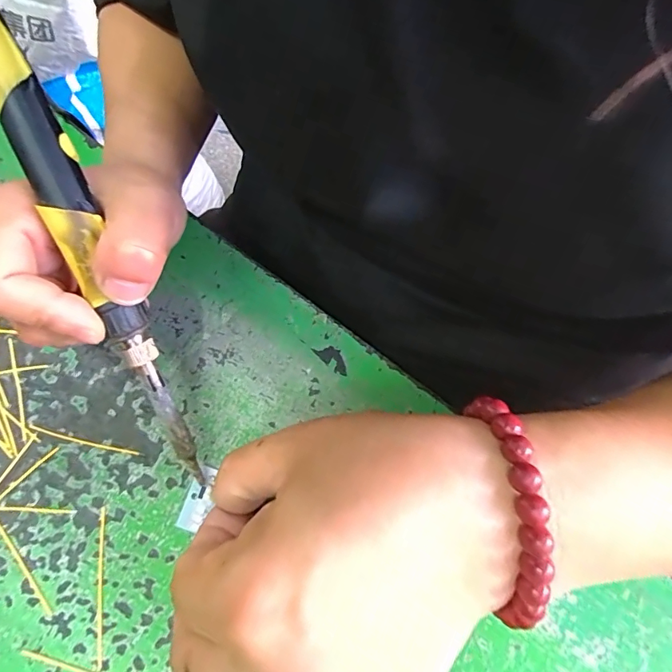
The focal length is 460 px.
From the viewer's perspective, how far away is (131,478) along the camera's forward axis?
0.20 meters

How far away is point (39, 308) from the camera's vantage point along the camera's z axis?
0.15m

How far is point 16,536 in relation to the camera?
0.18 m

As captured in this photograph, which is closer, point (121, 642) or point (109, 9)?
point (121, 642)

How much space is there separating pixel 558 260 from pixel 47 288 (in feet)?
0.59

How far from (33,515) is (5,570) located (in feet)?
0.07

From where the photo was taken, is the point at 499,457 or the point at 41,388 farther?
the point at 41,388

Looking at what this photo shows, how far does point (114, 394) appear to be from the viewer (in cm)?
21.1

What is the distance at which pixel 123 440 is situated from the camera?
0.665 feet

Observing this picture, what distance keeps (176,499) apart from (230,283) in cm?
10.9

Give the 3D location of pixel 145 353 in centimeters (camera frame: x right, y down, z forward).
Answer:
(-7.5, 0.6, 17.3)

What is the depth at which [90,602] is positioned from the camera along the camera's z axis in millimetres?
176

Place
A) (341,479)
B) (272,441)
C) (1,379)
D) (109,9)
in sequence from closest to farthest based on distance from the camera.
(341,479) → (272,441) → (1,379) → (109,9)

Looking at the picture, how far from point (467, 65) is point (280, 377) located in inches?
5.87

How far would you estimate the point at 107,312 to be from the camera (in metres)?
0.16

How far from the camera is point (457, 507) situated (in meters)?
0.13

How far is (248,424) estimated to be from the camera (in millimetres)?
210

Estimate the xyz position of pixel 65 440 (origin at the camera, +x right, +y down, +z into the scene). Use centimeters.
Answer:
(-12.2, 4.6, 20.0)

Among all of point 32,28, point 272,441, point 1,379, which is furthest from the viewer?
point 32,28

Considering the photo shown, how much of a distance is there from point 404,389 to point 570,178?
0.387 ft

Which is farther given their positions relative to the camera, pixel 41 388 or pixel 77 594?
pixel 41 388

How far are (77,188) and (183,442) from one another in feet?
0.35

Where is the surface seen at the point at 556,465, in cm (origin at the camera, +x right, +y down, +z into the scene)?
(6.0, 3.5, 13.9)
